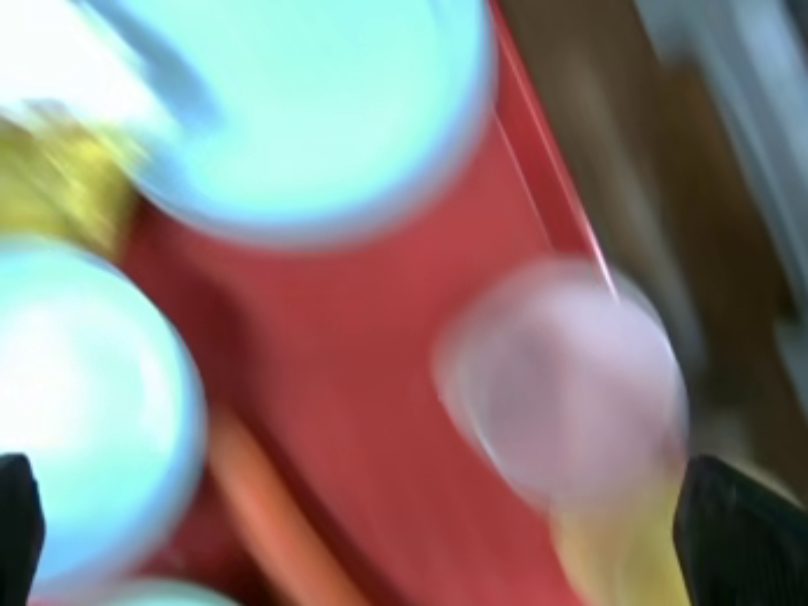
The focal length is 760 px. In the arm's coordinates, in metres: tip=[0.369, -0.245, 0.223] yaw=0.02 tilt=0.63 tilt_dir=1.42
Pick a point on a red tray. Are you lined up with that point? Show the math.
Red tray: at (308, 327)
Where the gripper would land if lowered straight down: (290, 393)
Offset right in the picture ≈ 0.007 m
Offset up in the picture ≈ 0.028 m
Picture right, in the arm's axes = (cos(yaw), sin(yaw)) = (cos(0.02), sin(0.02)) = (1.000, 0.020)
Picture up, in the arm's axes = (-sin(yaw), cos(yaw)) = (-0.020, 1.000)
Move = offset right × picture right + offset up × picture up = 0.007 × (1.000, 0.020) + 0.028 × (-0.020, 1.000) = (0.006, 0.028) m
Target = tip + move = (0.369, -0.245) + (0.006, 0.028) = (0.375, -0.217) m
Distance to move = √(0.006² + 0.028²) = 0.029 m
Lined up (within 0.02 m)? 0.029 ≥ 0.02, so no
